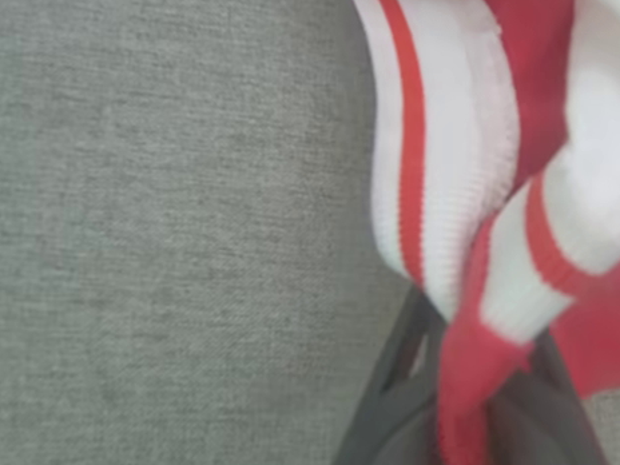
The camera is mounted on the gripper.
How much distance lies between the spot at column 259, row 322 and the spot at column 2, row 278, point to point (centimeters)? Looks like 5.6 centimeters.
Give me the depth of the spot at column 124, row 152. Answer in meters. Looks like 0.175 meters.
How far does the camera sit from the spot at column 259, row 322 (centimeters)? It's about 17.0 centimeters away.
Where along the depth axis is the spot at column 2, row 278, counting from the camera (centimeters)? Its depth is about 16.8 centimeters.
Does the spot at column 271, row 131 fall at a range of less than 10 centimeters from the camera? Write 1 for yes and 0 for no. 0
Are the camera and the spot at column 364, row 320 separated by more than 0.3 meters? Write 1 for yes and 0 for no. 0
